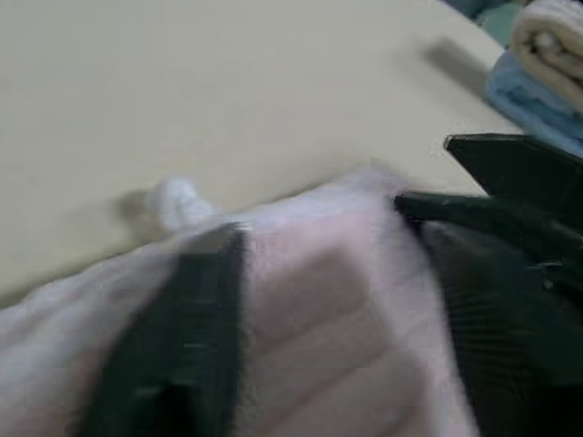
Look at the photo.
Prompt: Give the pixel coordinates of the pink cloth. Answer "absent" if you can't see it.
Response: (318, 351)

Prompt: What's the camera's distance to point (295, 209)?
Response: 14.2 cm

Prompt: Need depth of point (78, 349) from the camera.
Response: 8.2 cm

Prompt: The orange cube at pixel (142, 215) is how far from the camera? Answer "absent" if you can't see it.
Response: absent

